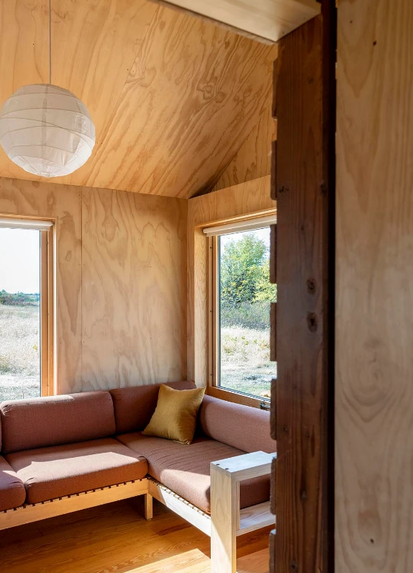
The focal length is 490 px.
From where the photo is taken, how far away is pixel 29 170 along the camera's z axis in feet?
7.29

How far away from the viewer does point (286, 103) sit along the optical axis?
3.04 ft

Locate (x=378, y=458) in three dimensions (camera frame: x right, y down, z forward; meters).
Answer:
(0.27, 0.27, 0.78)

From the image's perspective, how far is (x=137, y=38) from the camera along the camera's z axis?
2953 mm

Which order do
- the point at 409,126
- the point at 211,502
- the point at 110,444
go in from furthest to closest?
the point at 110,444 > the point at 211,502 > the point at 409,126

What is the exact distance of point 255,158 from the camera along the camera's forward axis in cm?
382

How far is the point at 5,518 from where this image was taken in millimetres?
2755

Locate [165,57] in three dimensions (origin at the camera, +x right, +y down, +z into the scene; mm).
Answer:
(-269, -1487, 3150)

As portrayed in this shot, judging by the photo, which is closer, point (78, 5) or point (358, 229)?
point (358, 229)

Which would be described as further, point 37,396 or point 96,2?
point 37,396

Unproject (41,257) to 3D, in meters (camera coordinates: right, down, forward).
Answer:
(-1.30, -0.23, 3.84)

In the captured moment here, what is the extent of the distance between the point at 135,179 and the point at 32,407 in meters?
1.91

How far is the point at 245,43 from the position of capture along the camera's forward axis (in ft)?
10.7

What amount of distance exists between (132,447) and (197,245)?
5.71 feet

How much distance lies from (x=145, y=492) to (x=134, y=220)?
2.11 meters

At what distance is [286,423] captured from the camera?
93cm

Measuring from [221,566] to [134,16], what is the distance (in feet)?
10.2

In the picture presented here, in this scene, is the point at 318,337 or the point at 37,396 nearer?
the point at 318,337

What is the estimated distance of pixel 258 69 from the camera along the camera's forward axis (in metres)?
3.46

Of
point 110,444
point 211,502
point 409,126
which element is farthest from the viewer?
point 110,444

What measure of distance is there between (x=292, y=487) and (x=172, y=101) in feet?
10.1

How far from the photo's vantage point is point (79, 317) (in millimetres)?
3842

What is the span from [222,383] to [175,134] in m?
2.10
